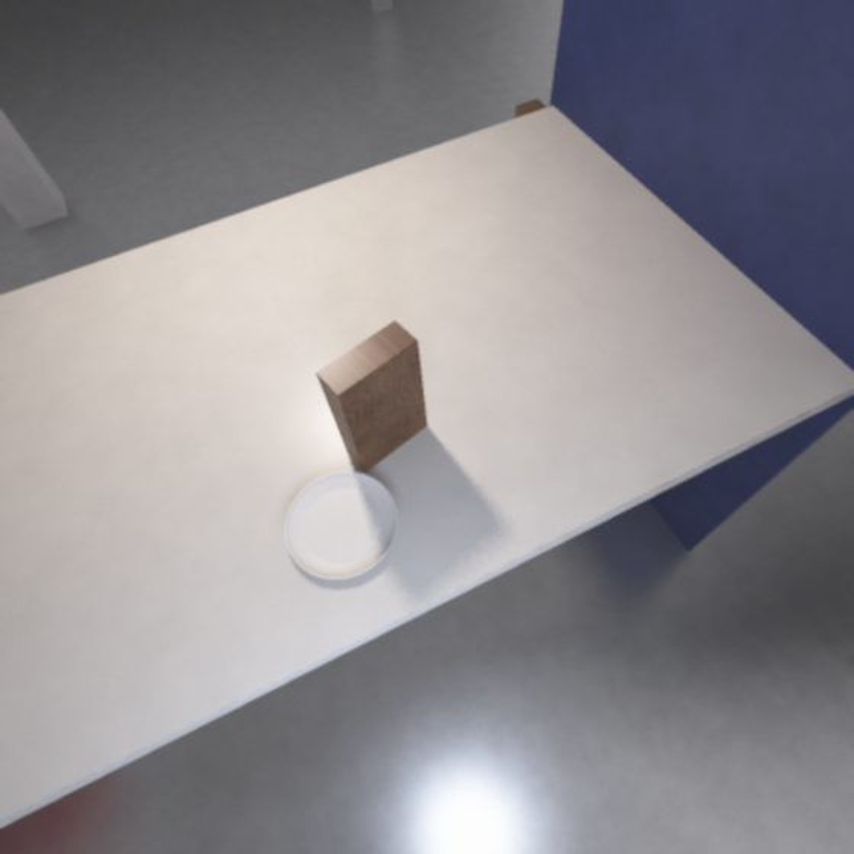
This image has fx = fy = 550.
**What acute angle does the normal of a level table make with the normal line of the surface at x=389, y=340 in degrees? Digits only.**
0

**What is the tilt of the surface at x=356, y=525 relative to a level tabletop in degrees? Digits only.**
0

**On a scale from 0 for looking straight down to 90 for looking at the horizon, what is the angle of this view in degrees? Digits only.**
31

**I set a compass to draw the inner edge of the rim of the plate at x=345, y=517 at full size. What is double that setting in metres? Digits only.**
0.137

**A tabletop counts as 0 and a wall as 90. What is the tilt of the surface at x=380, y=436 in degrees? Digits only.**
90

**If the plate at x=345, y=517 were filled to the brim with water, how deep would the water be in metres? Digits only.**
0.008

